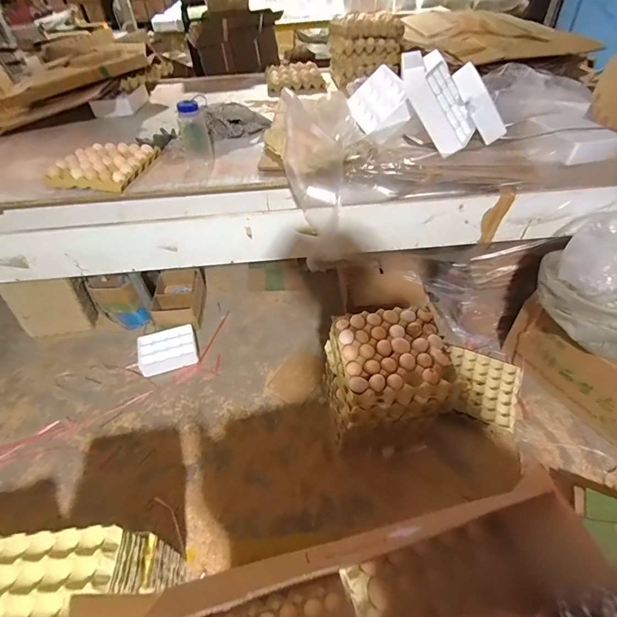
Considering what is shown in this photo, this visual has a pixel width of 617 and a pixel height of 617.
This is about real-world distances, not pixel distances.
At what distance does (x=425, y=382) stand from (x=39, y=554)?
0.868 meters

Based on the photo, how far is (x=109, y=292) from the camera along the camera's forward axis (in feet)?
5.347

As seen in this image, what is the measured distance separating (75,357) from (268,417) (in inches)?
38.80

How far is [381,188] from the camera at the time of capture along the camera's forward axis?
1.177 m

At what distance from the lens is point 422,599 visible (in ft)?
1.965

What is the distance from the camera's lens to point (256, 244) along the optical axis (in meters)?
1.197

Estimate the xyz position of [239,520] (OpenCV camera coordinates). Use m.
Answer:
(-0.222, 0.687, 1.184)

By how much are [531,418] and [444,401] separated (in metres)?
0.633

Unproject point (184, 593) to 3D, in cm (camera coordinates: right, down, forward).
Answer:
(-19.1, 43.7, 56.0)

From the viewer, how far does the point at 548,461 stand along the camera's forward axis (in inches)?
48.75

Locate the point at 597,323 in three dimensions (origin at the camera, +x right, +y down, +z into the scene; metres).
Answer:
(0.820, 0.041, 1.036)

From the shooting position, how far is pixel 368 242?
1.224 meters

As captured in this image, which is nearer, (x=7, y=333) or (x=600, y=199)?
(x=600, y=199)

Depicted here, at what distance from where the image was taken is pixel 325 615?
745 millimetres

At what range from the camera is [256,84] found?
1.965m

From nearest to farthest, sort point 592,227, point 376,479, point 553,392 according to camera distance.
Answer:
point 592,227 → point 376,479 → point 553,392

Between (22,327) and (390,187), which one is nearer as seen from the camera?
(390,187)

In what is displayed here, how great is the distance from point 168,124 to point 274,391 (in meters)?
1.185

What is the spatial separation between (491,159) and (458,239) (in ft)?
0.851

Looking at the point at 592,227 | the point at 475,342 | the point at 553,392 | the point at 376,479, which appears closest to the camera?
the point at 592,227

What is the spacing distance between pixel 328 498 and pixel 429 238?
940 mm

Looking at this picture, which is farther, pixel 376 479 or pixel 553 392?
pixel 553 392

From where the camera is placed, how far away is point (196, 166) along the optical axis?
127.8 cm
